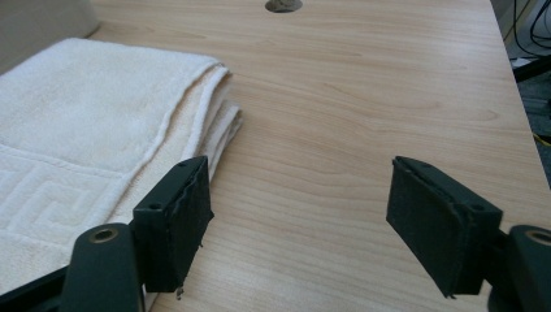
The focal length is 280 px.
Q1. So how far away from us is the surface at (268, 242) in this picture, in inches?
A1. 6.4 in.

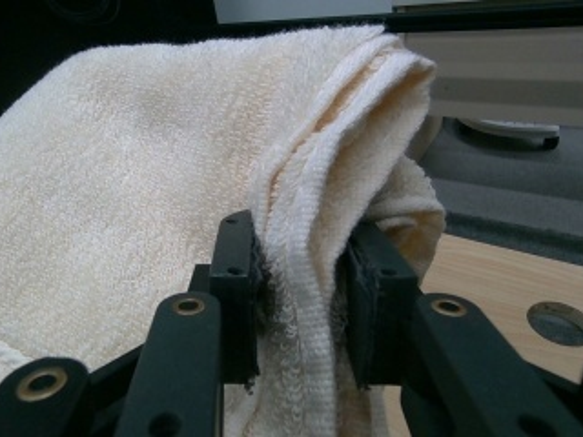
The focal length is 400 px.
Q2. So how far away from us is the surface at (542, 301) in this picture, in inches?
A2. 15.4 in.

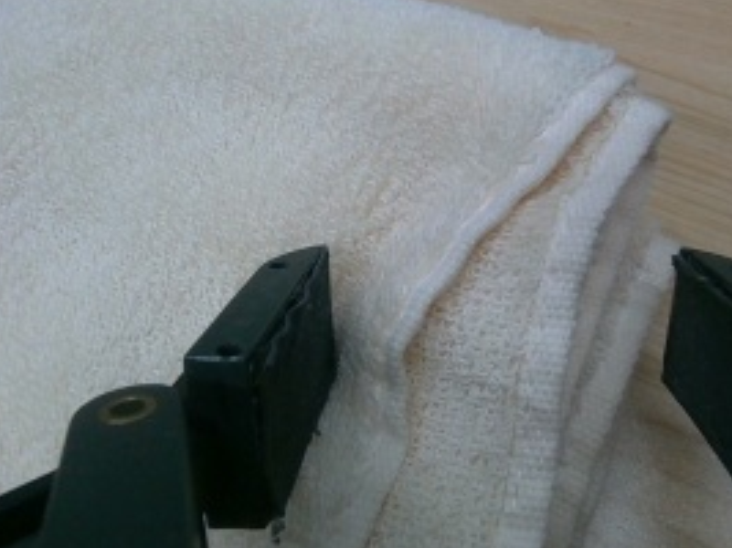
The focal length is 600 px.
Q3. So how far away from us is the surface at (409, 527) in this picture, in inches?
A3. 3.1 in.

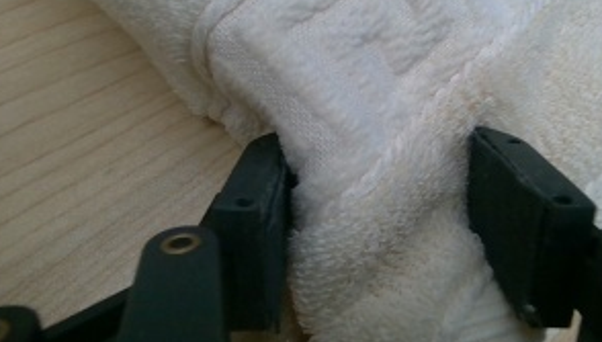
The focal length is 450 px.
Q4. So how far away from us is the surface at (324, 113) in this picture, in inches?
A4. 3.3 in.

